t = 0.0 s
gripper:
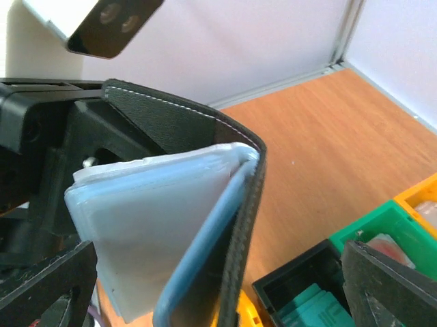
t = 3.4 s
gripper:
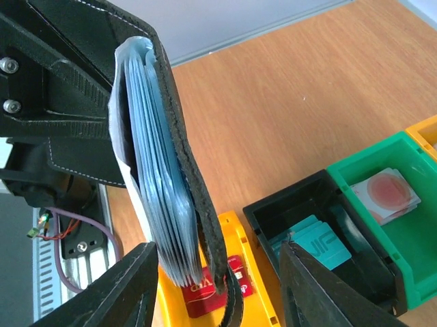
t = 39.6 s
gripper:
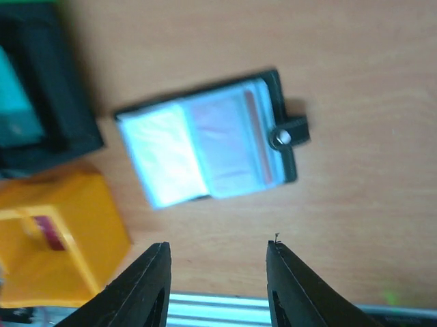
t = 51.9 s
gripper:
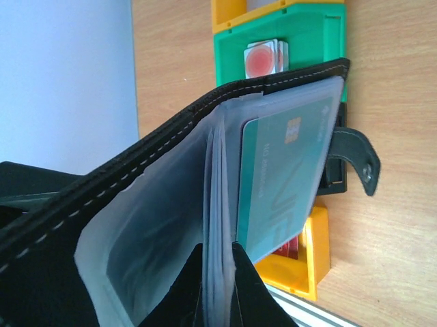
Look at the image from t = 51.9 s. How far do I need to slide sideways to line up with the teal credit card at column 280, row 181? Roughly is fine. right: 1 inch
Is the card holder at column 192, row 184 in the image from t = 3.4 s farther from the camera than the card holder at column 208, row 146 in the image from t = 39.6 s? no
